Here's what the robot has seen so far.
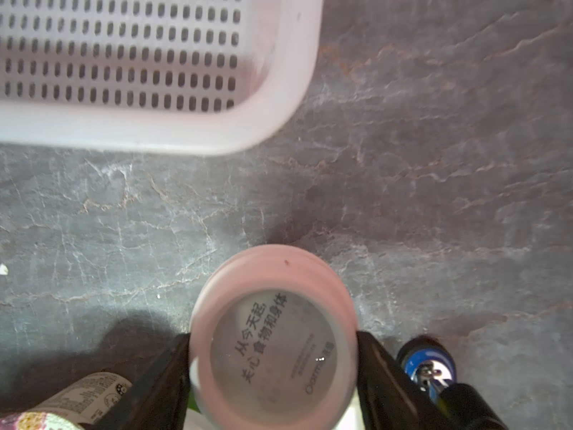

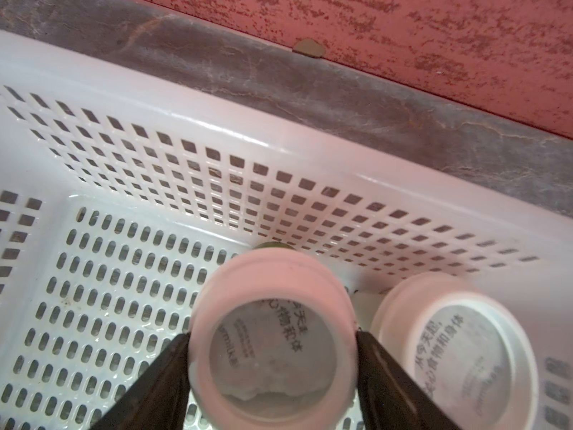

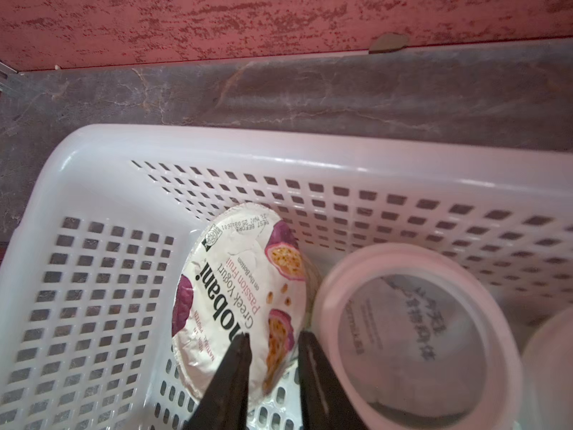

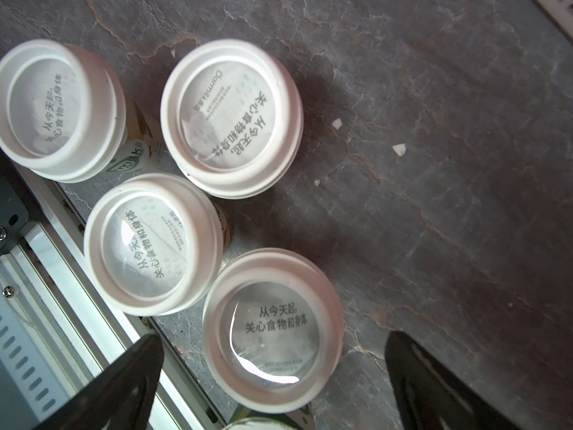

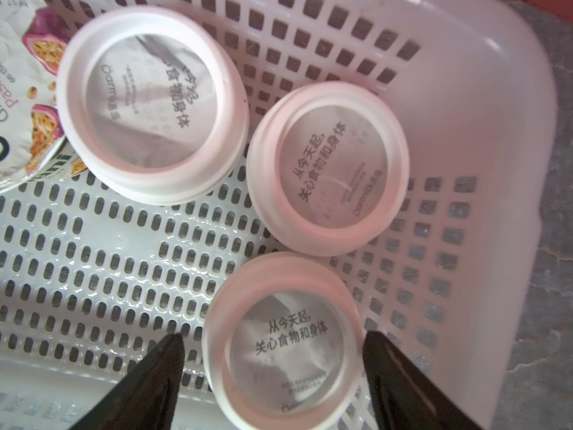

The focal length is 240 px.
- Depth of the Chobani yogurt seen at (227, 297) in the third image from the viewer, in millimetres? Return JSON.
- {"result_mm": 133}
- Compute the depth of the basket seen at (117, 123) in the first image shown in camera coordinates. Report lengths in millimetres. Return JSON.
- {"result_mm": 79}
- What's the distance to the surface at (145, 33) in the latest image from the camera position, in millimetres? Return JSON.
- {"result_mm": 87}
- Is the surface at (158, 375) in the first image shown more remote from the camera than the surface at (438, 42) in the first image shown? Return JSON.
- {"result": false}
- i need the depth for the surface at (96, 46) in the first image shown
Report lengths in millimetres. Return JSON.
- {"result_mm": 173}
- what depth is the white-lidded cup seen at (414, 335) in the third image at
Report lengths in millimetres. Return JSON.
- {"result_mm": 100}
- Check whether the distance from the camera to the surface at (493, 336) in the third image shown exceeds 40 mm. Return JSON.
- {"result": true}
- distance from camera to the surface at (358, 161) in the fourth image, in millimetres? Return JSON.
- {"result_mm": 184}
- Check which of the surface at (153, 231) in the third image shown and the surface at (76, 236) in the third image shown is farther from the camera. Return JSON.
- {"result": "surface at (153, 231) in the third image shown"}
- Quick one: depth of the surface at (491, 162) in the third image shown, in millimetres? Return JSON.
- {"result_mm": 77}
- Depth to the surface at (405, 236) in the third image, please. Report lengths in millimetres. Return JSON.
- {"result_mm": 122}
